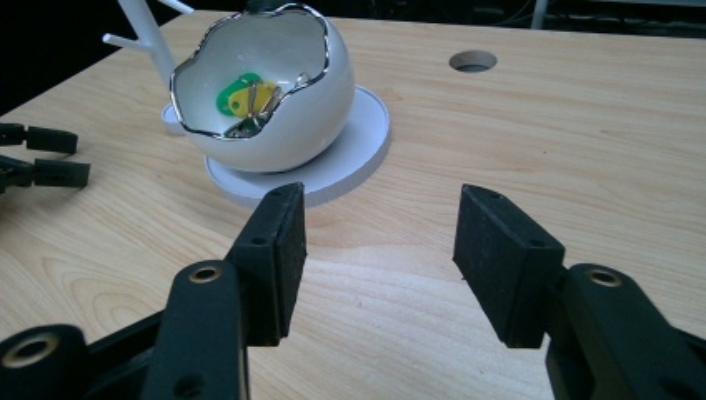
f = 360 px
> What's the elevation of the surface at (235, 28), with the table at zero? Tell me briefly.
It's 0.097 m up.
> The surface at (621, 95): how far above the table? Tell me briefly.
It's 0.000 m up.
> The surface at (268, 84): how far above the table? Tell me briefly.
Its height is 0.045 m.
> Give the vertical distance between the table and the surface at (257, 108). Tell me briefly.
Its height is 0.034 m.
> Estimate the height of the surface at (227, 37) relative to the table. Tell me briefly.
Its height is 0.092 m.
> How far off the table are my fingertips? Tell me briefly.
I'd estimate 0.115 m.
